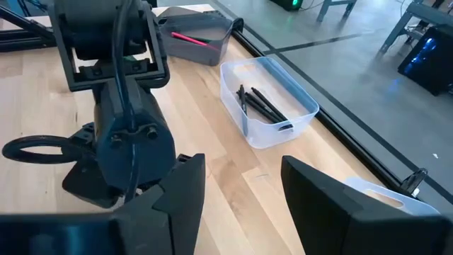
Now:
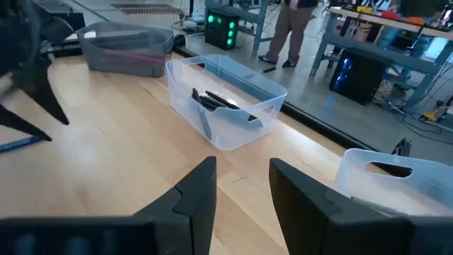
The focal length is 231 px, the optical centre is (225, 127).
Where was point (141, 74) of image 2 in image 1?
[199, 61]
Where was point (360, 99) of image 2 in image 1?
[433, 88]
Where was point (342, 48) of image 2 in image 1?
[430, 24]
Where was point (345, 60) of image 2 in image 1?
[429, 40]
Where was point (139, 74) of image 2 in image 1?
[198, 60]
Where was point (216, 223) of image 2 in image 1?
[237, 206]
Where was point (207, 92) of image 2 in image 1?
[252, 89]
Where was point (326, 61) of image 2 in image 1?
[405, 36]
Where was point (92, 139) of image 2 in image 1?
hidden
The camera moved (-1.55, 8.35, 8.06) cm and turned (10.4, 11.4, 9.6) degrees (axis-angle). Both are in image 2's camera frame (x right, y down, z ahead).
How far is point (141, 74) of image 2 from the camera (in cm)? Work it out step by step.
Match in image 1: (199, 61)
Lens distortion: small
Without the rotation = (199, 61) rotated by (-10.4, -11.4, -9.6) degrees = (145, 112)
Disparity in y = 112 - 74 = 38 px
Pixels from centre = 112 - 127 = -15 px
Depth = (focal length × move down - pixels from centre × move ahead) / disparity = (231 × 8.35 - (-15) × 8.06) / 38 = (1928.85 - (-120.9)) / 38 = 2049.75 / 38 = 53.9 cm
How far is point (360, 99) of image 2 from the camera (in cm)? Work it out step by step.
Match in image 1: (433, 88)
Lens distortion: small
Without the rotation = (433, 88) rotated by (-10.4, -11.4, -9.6) degrees = (354, 107)
Disparity in y = 107 - 99 = 8 px, too small to triangulate
Depth ≈ 266.2 cm
